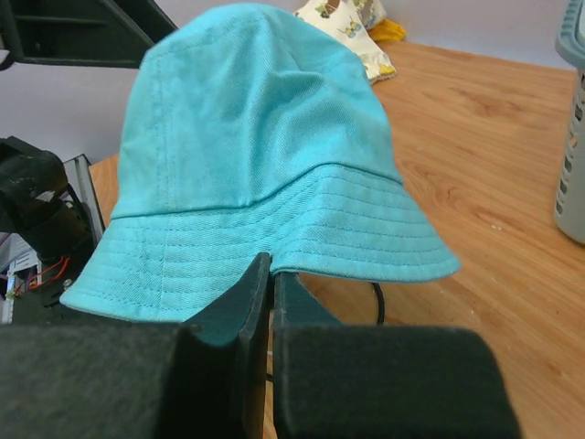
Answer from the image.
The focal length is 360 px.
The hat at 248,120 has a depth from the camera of 160 mm.
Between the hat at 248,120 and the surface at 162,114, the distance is 43 mm.
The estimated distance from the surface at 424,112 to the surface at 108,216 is 504 mm.
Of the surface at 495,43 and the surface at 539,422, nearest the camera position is the surface at 539,422.
